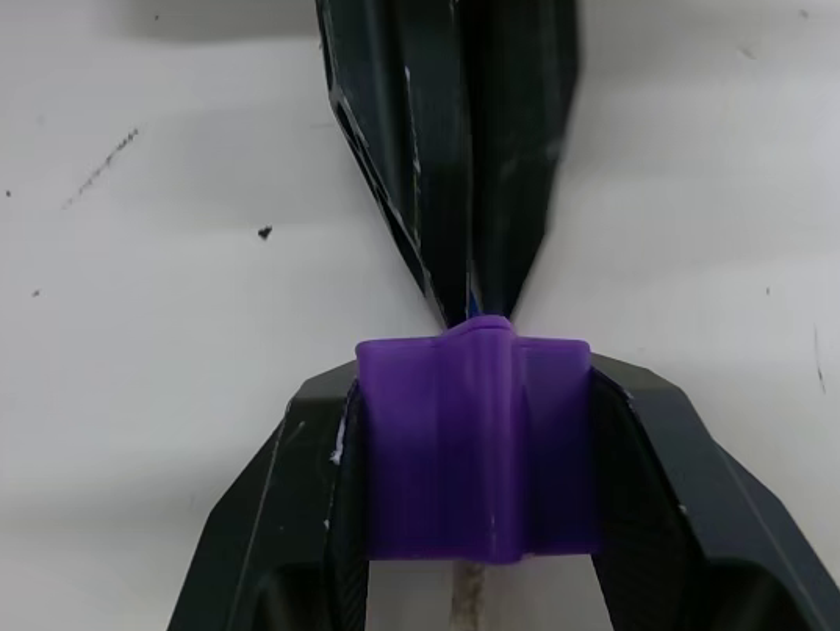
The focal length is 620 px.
Prompt: For my lab report, what is the width of the purple block?
Response: About 29 millimeters.

